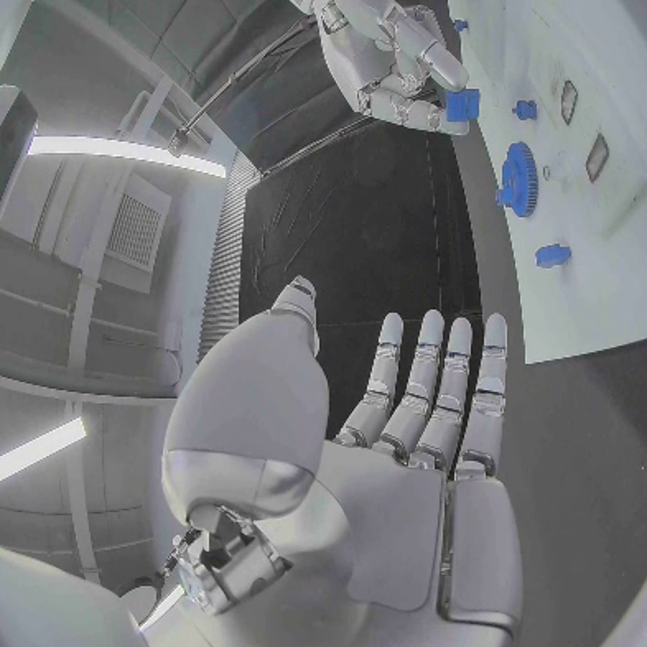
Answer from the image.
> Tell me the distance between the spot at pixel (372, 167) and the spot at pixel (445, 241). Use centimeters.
44.4
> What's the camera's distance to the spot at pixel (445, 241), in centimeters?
68.5
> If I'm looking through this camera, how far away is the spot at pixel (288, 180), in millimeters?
1245
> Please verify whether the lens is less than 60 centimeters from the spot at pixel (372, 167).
No
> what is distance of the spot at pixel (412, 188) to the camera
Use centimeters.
77.4
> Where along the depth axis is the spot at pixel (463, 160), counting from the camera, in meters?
0.399
